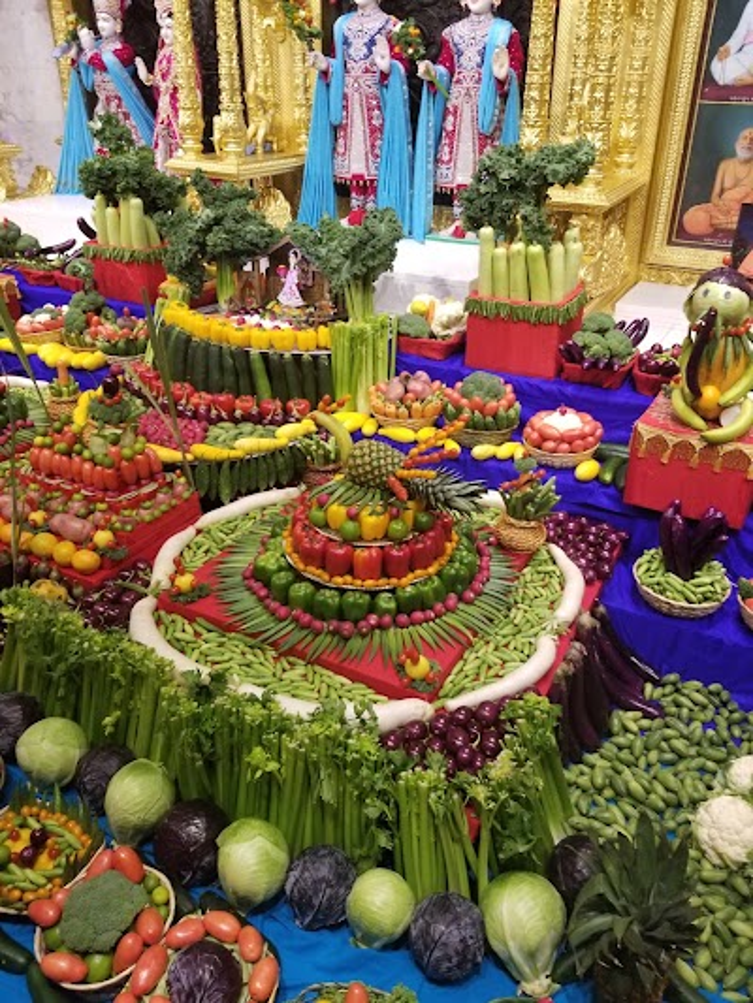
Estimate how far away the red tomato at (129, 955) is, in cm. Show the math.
Edges: (138, 934), (115, 973)
Physical size ≈ 12.5 cm
Apparent size = sqrt((138 - 115)^2 + (973 - 934)^2) = 45 px
Focal length ≈ 850 px
Distance = focal length * physical size / apparent size = 850 * 12.5 / 45 = 236.1 cm
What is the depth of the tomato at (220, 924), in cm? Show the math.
Edges: (204, 925), (241, 926)
Physical size ≈ 10.6 cm
Apparent size = sqrt((241 - 204)^2 + (926 - 925)^2) = 37 px
Distance = focal length * physical size / apparent size = 850 * 10.6 / 37 = 243.5 cm
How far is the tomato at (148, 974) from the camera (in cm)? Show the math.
Edges: (164, 945), (135, 995)
Physical size ≈ 15.5 cm
Apparent size = sqrt((164 - 135)^2 + (995 - 945)^2) = 58 px
Distance = focal length * physical size / apparent size = 850 * 15.5 / 58 = 227.2 cm
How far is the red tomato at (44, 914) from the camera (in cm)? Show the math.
Edges: (27, 911), (62, 911)
Physical size ≈ 9.8 cm
Apparent size = 62 - 27 = 35 px
Distance = focal length * physical size / apparent size = 850 * 9.8 / 35 = 238.0 cm
